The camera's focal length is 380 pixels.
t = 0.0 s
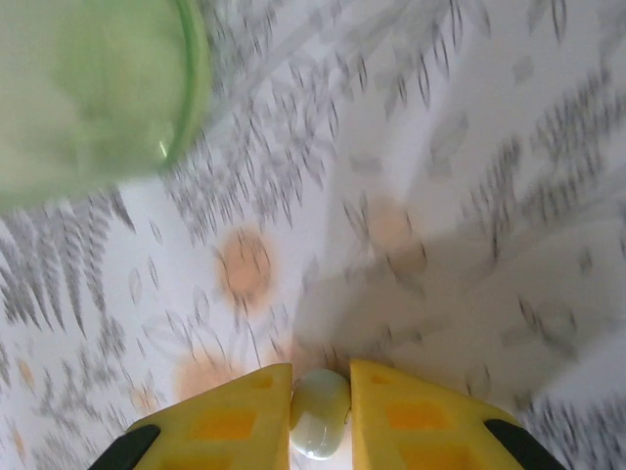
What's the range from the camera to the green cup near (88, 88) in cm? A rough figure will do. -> 7 cm.
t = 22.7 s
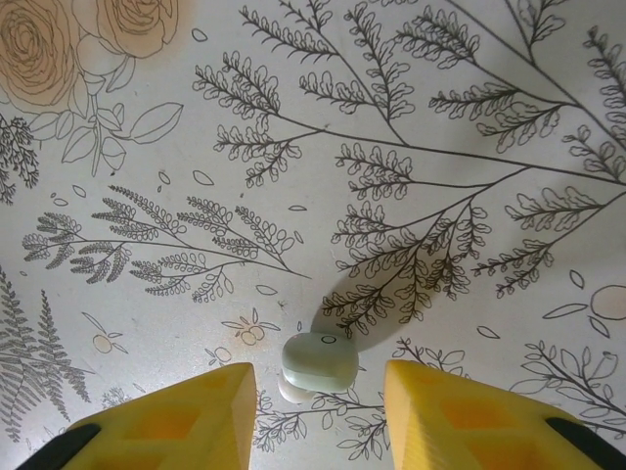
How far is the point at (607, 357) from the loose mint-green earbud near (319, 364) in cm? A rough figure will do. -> 7 cm.
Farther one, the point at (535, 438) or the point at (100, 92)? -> The point at (100, 92).
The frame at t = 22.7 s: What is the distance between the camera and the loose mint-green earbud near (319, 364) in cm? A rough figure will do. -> 10 cm.
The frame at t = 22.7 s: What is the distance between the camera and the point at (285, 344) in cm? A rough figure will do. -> 11 cm.
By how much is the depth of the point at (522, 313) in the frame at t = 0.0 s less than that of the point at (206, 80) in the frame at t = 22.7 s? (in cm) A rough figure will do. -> 3 cm.
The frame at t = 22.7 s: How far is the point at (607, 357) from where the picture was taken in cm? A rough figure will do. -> 9 cm.
